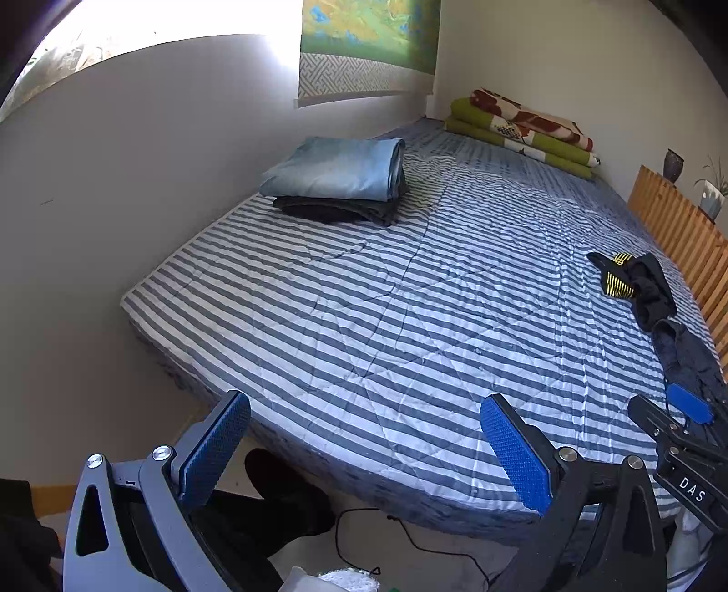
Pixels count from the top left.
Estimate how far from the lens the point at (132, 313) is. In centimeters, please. 34.0 cm.
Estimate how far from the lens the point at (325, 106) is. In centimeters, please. 68.4 cm.
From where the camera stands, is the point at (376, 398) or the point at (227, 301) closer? The point at (376, 398).
